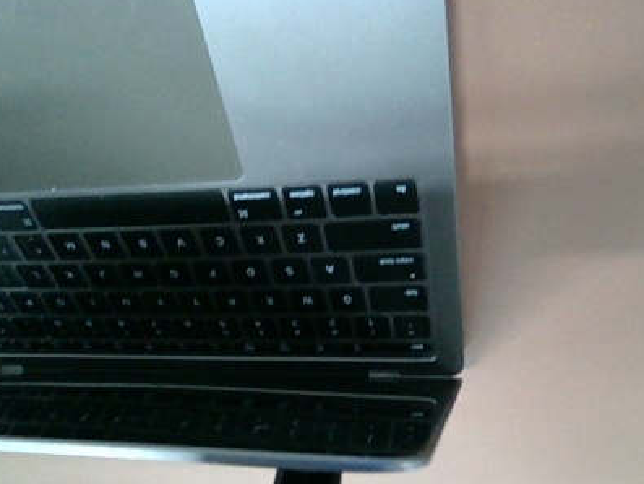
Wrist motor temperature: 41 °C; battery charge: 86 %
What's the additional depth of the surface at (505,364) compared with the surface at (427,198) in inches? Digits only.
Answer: 2.4
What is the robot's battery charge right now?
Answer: The battery charge is 86 %.
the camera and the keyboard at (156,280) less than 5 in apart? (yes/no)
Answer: No.
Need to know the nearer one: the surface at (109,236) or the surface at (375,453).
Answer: surface at (375,453)
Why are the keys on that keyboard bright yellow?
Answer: They aren't yellow; they're black.
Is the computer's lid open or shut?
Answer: It's open.
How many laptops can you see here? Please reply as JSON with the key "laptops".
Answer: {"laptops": 1}
